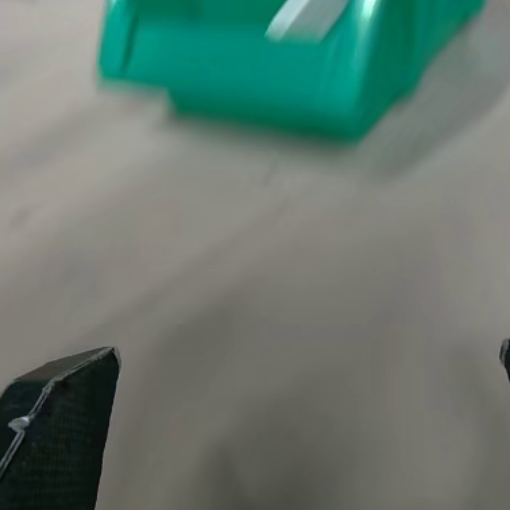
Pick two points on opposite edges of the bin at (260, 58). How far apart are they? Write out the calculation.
Physical span ≈ 13.1 cm
Endpoints: (99, 58), (432, 58)
Apparent span = 432 − 99 = 333 px
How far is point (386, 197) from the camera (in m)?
0.163
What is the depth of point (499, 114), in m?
0.185
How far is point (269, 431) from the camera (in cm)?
11.3
